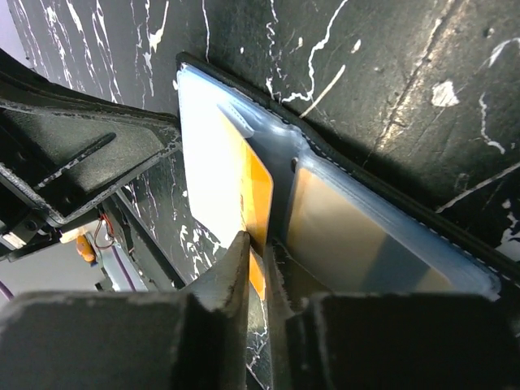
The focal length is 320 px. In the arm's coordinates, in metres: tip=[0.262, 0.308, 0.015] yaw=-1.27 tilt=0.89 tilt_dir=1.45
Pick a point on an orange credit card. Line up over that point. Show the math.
Orange credit card: at (258, 188)
Where the gripper would land: (271, 233)
Offset right in the image ≈ 0.011 m, ignoring height (the point only appears left of the landing spot because of the viewpoint)
Offset up in the image ≈ 0.034 m
Image right, in the arm's axes = (cos(yaw), sin(yaw)) = (cos(-1.27), sin(-1.27)) = (0.296, -0.955)
Image up, in the arm's axes = (-sin(yaw), cos(yaw)) = (0.955, 0.296)
Move = offset right * image right + offset up * image up = 0.011 * (0.296, -0.955) + 0.034 * (0.955, 0.296) = (0.036, 0.000) m
Goal = tip + move = (0.262, 0.308) + (0.036, 0.000) = (0.298, 0.308) m
Distance to move = sqrt(0.036^2 + 0.000^2) = 0.036 m
Lined up already (within 0.02 m)? 0.036 >= 0.02, so no
